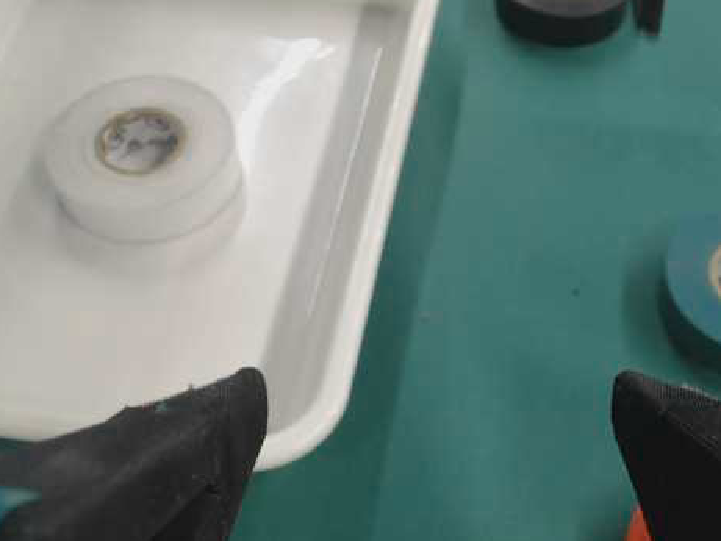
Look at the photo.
(1) Planning a pinch grasp on the white tape roll at [141, 154]: how wide is it, in centimeters? No need to be exact.
Solution: 7 cm
(2) Checking: how far is the white tape roll at [141, 154] from my camera right now, in centimeters? No need to be exact.
Solution: 41 cm
